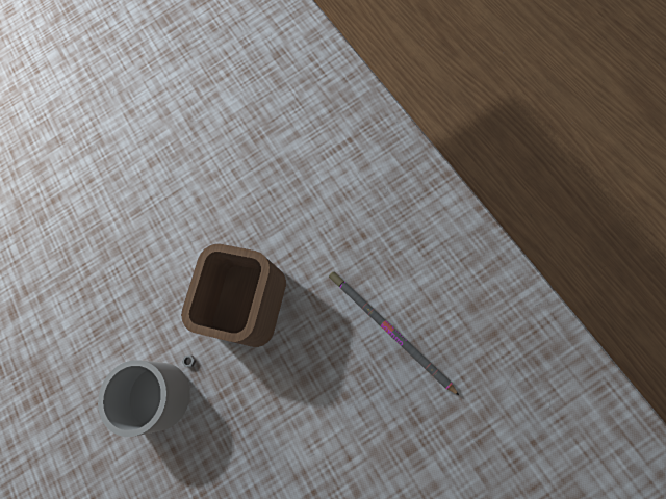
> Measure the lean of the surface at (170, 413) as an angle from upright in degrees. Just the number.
0
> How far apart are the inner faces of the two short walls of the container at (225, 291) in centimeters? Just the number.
6.0
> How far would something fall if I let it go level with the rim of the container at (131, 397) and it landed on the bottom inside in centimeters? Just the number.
3.7
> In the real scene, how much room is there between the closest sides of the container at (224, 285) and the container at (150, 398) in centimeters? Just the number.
4.1
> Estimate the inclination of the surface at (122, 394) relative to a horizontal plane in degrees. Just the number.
90
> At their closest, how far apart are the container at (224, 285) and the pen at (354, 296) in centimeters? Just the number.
3.9
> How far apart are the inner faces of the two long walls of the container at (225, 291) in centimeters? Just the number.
4.9
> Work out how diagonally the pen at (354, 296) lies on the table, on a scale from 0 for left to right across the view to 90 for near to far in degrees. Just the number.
45
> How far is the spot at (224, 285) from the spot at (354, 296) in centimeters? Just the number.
11.8
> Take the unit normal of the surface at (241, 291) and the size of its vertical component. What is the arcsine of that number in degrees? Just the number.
90
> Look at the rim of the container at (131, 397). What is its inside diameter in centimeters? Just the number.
4.9
